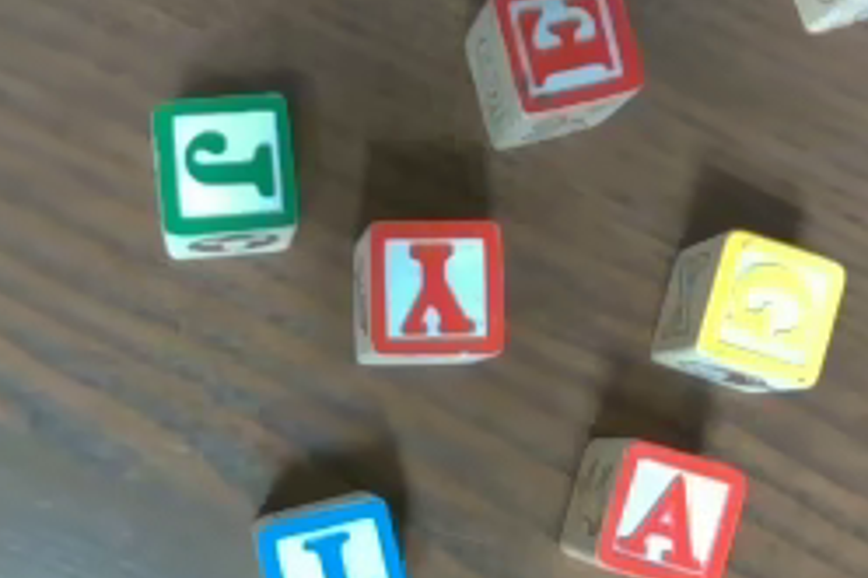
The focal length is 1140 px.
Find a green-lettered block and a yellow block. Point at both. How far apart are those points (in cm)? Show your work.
Green-lettered block: at (218, 134), depth ≈ 25.0 cm
Yellow block: at (778, 289), depth ≈ 26.1 cm
Gap across the image ≈ 13.2 cm
Depth gap = 26.1 - 25.0 = 1.1 cm
Total distance = √(gap across the image² + depth gap²) = √(13.2² + 1.1²) = 13.2 cm
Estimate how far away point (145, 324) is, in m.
0.279
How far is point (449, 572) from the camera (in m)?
0.286
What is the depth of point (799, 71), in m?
0.294
